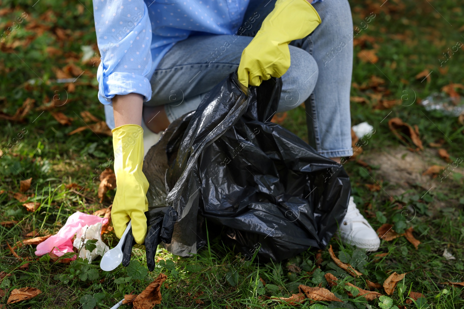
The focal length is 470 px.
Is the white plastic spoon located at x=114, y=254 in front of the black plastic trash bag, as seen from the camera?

yes

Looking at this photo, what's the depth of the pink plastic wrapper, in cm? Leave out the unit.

97

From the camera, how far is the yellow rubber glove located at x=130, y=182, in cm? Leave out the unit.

87

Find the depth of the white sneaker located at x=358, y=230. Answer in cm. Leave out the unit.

104

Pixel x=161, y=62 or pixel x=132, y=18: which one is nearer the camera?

pixel x=132, y=18

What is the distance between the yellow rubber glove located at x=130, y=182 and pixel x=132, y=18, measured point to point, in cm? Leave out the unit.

31

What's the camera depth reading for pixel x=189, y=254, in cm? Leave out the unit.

96

